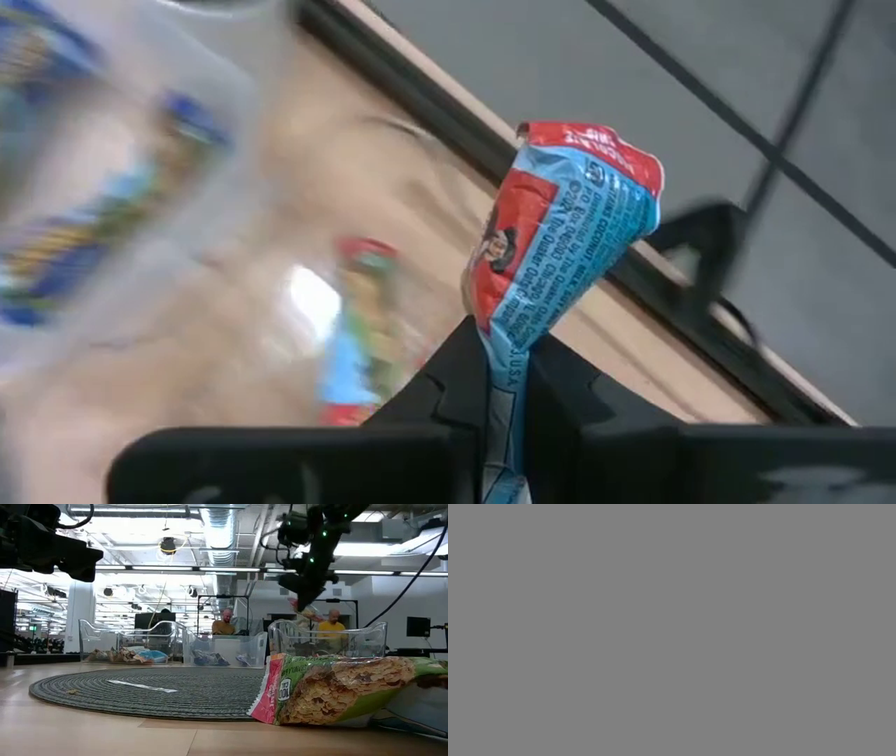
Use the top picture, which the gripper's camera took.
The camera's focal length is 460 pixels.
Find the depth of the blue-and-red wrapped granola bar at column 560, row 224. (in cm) Around 8.5 cm.
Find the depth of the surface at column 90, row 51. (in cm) Around 22.8 cm.
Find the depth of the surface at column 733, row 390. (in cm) Around 30.7 cm.
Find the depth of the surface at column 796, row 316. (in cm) Around 131.5 cm.
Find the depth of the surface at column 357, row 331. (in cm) Around 22.8 cm.
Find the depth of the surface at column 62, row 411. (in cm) Around 20.3 cm.
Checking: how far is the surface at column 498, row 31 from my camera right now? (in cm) Estimated at 130.0 cm.
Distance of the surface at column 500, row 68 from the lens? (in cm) The surface at column 500, row 68 sits about 127.3 cm away.
